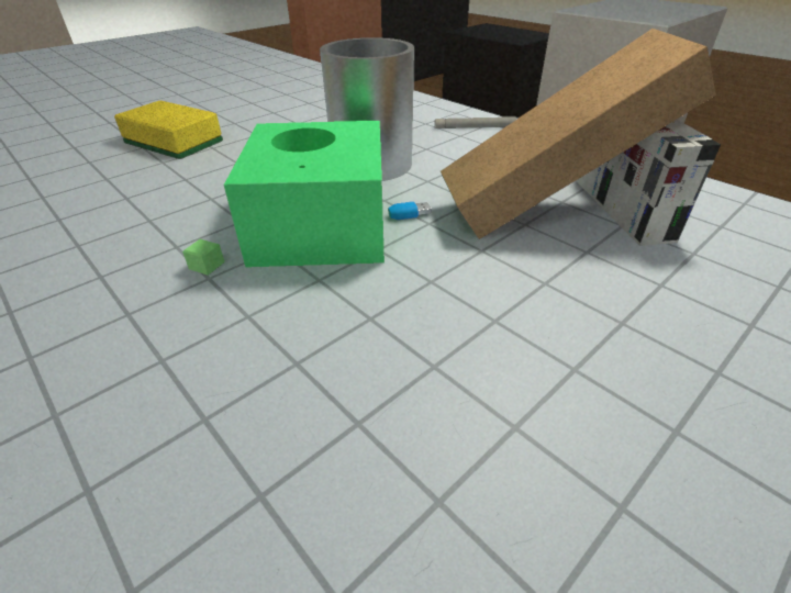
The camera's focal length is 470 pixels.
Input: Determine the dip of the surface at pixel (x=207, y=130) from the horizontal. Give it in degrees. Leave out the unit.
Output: 90
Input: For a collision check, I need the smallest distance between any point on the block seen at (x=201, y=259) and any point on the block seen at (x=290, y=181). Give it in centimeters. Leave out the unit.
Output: 1.6
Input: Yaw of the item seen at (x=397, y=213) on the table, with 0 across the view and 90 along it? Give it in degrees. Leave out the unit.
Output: 14
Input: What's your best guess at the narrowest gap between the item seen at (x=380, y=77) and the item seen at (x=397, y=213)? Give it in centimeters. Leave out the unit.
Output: 6.1
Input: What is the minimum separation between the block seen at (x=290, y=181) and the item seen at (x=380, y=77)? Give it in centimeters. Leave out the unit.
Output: 2.1
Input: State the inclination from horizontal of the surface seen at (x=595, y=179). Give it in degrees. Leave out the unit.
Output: 90
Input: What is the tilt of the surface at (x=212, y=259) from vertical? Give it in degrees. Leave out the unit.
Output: 0
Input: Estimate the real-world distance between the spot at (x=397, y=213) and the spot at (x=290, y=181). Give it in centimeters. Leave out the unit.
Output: 10.7
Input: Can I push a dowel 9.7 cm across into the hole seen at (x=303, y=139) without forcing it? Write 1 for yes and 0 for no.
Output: 0
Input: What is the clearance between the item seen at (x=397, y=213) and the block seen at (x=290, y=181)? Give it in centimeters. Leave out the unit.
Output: 0.5
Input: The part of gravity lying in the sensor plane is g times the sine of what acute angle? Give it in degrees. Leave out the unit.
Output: 50
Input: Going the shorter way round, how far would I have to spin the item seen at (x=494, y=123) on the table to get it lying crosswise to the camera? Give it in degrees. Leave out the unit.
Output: 2
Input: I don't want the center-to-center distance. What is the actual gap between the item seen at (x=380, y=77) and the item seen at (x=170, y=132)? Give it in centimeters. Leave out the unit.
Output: 14.3
